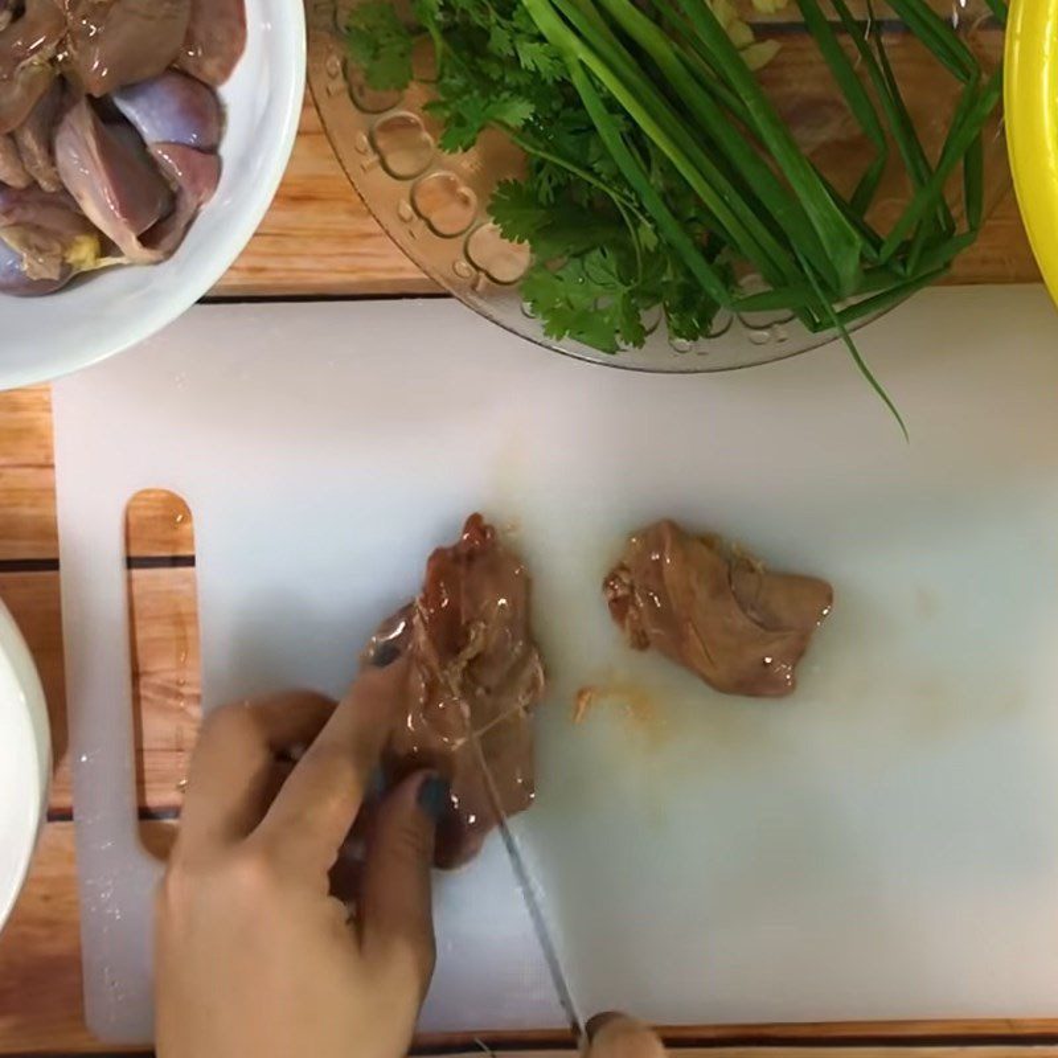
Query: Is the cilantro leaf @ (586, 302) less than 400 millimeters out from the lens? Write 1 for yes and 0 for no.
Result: 0
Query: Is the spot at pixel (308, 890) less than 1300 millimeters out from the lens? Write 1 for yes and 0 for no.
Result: 1
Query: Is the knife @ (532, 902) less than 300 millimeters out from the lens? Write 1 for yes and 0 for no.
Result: 0
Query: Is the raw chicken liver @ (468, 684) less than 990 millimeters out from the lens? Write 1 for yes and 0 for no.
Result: 1
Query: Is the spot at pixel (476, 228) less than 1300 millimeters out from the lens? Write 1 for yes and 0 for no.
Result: 1
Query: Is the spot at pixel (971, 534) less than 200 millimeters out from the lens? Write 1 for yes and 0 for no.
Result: 0
